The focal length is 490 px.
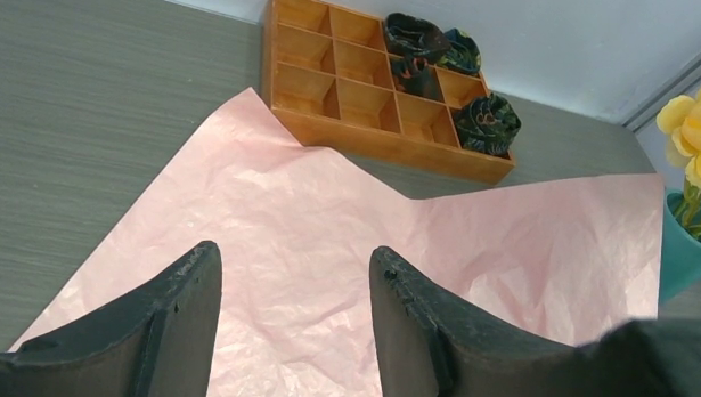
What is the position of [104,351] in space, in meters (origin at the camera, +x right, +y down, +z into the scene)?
(-0.035, 0.022, 0.066)

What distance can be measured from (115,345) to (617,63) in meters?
0.997

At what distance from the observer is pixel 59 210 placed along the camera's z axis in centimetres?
42.8

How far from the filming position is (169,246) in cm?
45.2

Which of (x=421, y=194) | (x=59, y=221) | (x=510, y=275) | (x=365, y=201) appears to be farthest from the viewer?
(x=421, y=194)

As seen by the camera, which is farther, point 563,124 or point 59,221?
point 563,124

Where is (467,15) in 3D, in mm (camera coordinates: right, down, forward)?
(180, -285, 786)

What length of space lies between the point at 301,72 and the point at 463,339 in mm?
584

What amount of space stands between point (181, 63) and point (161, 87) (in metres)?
0.056

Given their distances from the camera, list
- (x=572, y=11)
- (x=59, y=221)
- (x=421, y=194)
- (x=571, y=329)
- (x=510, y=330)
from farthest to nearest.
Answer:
(x=572, y=11)
(x=421, y=194)
(x=571, y=329)
(x=59, y=221)
(x=510, y=330)

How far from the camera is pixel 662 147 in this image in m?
0.944

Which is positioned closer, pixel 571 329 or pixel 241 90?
pixel 571 329

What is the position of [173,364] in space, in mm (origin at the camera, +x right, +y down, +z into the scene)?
(-34, 32, 91)

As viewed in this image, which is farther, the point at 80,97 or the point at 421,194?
the point at 421,194

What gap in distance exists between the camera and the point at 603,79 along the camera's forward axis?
3.023 feet

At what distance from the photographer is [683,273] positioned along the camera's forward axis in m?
0.435

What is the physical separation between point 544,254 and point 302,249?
235 mm

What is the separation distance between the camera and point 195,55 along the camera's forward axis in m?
0.625

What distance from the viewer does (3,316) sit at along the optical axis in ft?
1.179

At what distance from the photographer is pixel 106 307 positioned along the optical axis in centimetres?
9.0

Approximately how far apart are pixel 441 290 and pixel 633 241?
399mm

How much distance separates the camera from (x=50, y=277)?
39.0 centimetres

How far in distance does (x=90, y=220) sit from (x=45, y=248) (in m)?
0.046
